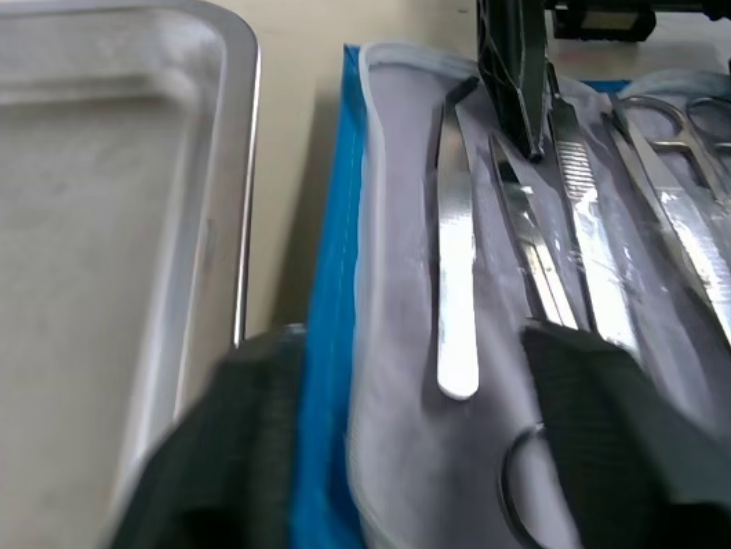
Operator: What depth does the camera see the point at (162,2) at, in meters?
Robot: 0.188 m
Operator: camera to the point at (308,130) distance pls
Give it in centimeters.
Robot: 19.0 cm
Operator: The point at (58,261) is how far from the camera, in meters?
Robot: 0.158 m
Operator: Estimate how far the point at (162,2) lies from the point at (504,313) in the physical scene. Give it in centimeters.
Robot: 16.0 cm
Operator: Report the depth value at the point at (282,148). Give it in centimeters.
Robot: 18.7 cm
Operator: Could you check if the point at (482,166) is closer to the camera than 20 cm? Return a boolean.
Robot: True
